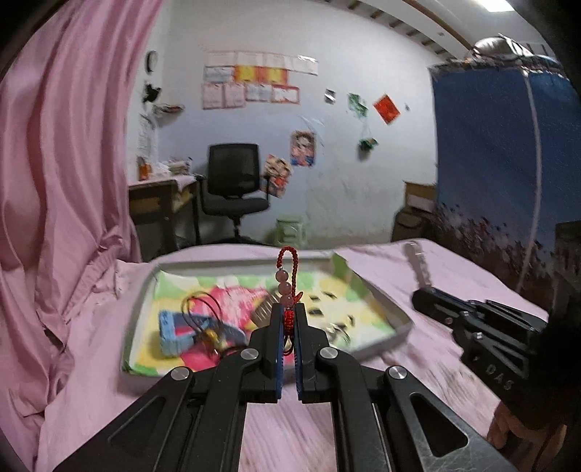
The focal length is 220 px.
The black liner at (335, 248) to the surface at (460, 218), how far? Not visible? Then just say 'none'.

none

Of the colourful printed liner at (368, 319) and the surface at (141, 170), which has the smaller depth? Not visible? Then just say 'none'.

The colourful printed liner at (368, 319)

